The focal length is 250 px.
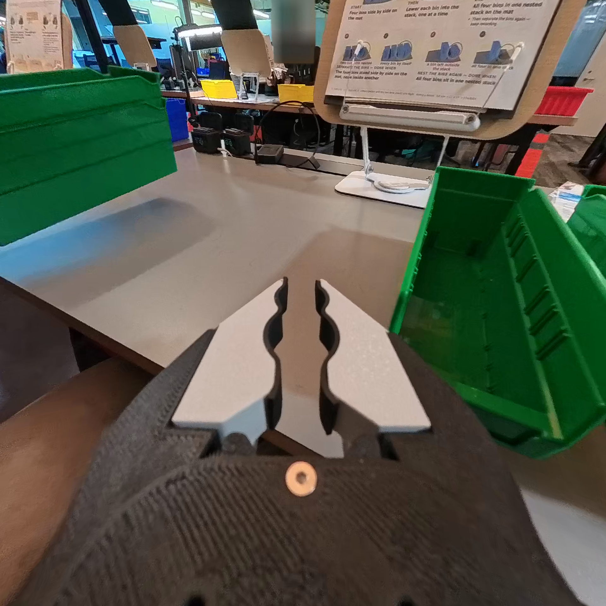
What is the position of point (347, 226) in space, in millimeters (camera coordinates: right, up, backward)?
(73, 125, -417)

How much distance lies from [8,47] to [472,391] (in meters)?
1.611

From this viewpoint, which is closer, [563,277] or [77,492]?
[563,277]

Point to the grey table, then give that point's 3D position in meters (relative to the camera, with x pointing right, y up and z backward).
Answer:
(249,229), at (-0.084, 0.115, -0.399)

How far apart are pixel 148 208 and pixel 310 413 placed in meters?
0.453

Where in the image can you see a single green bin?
[491, 295]

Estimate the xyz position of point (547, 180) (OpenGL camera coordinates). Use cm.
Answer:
(292.5, 147.1, -304.3)

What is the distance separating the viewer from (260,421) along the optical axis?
0.071m

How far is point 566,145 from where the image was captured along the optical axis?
4.439 metres

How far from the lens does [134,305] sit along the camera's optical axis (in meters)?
0.267

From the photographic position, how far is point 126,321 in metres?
0.249

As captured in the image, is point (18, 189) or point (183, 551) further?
point (18, 189)

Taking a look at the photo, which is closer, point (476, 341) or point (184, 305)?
point (476, 341)

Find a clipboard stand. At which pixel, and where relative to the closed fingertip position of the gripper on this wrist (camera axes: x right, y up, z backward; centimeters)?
(413, 65), offset (16.6, 34.3, -23.1)

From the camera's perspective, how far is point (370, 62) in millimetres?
404

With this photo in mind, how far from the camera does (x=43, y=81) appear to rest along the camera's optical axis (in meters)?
0.345

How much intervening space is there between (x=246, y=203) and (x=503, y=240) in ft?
1.317

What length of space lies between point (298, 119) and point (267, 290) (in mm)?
2082

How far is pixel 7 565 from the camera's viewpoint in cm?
20.4

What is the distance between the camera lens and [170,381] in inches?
2.92
